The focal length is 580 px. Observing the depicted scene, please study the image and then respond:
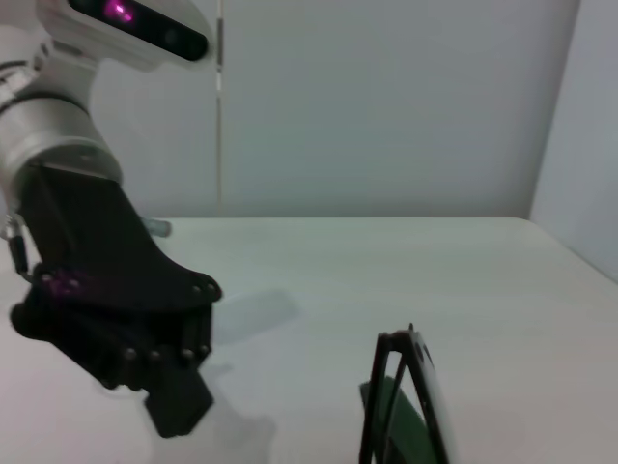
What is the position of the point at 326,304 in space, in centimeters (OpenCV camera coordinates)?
(1.0, 6.4, 53.0)

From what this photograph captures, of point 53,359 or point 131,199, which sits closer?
point 53,359

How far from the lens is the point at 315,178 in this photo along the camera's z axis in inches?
27.27

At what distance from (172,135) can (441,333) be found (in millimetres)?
347

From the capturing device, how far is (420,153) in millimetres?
710

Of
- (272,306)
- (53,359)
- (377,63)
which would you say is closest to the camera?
(53,359)

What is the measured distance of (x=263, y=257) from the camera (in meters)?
0.60

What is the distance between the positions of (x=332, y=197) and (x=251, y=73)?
0.586 feet

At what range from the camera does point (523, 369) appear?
467 millimetres

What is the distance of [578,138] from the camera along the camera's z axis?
2.186ft

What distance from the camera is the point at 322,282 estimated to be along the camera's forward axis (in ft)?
1.85

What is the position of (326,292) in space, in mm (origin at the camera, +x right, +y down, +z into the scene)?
(11, 55, 550)

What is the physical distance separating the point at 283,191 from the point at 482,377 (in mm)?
332

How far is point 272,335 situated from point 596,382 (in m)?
0.26

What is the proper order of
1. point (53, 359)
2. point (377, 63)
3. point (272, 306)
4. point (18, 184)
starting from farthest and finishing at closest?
1. point (377, 63)
2. point (272, 306)
3. point (53, 359)
4. point (18, 184)

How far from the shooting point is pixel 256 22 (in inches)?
23.41

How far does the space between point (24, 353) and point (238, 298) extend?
174 millimetres

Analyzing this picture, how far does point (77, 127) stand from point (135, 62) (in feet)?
0.16

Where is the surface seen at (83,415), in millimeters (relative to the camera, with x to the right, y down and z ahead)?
(-149, 116, 378)

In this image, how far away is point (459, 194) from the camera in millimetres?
751

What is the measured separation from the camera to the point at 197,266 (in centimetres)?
56.8

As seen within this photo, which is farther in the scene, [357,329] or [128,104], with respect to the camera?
[128,104]

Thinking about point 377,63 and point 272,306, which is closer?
point 272,306
